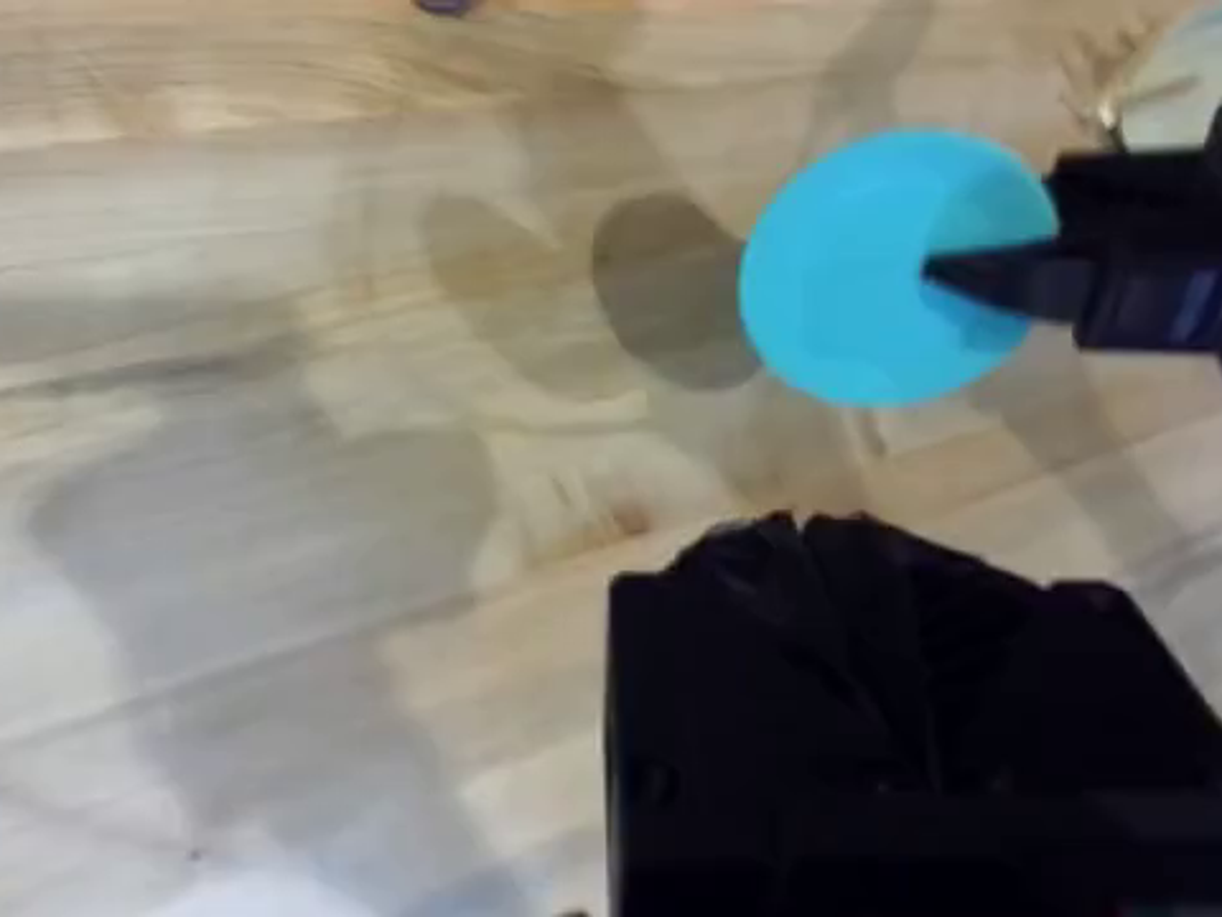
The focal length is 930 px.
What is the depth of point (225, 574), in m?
0.41
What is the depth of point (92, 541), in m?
0.39
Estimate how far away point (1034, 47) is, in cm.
60.4
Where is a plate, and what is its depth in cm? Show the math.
Pixel: (874, 268)
Opposite edges: (897, 133), (897, 406)
Size in the image = 406 - 133 = 273 px
Actual size ≈ 10.8 cm
Distance = focal length × actual size / size in the image = 930 × 10.8 / 273 = 36.8 cm
